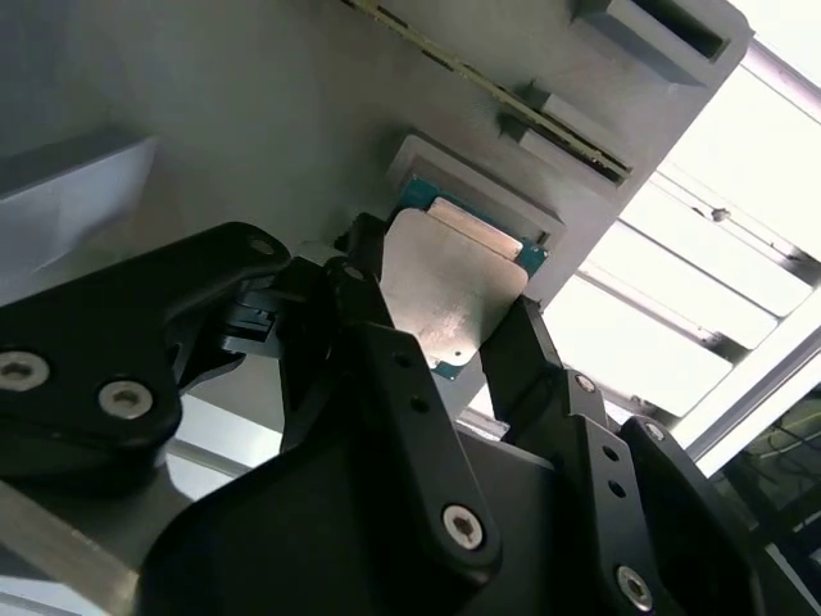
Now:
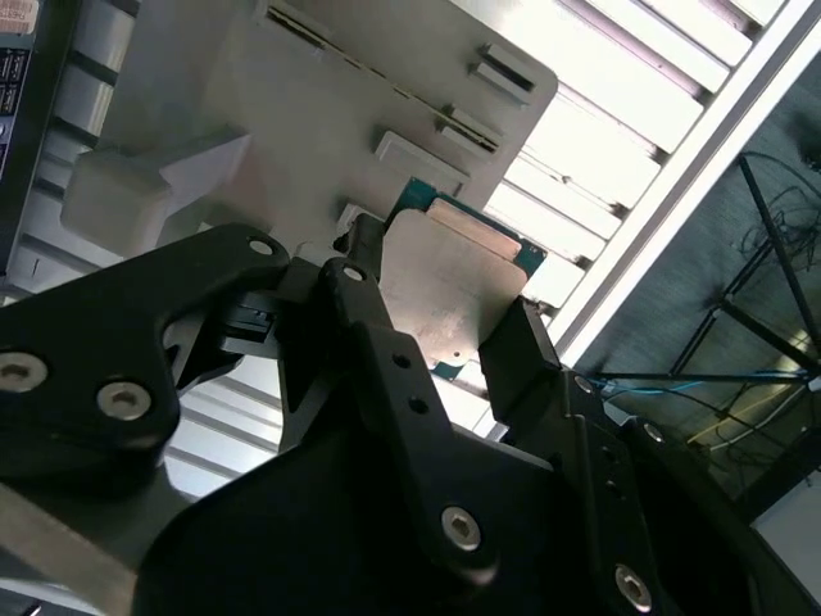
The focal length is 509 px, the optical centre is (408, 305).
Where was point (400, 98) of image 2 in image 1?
[437, 70]
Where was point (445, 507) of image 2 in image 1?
on the gripper
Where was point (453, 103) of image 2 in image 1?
[537, 82]
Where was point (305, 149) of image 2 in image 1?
[260, 165]
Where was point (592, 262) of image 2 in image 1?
[745, 350]
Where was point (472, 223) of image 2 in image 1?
moved
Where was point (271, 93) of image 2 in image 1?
[189, 59]
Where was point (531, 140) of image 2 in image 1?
[676, 151]
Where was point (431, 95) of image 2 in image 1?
[496, 65]
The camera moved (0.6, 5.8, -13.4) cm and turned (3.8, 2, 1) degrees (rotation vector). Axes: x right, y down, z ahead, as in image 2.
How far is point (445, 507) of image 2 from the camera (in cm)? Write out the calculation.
In image 1: it moves with the camera, so can't triangulate
Estimated depth ≈ 6.3 cm
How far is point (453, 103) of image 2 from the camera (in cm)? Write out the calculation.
In image 1: (537, 82)
Lens distortion: small
With the camera's turn undone = (537, 82) rotated by (-3.8, -2, -1) degrees = (512, 121)
Parallax in x = 512 - 453 = 59 px
Pixels from centre = 512 - 408 = 104 px
Depth = (focal length × move right - pixels from centre × move ahead) / parallax = (509 × 0.6 - 104 × (-13.4)) / 59 = (305.4 - (-1393.6)) / 59 = 1699 / 59 = 28.8 cm
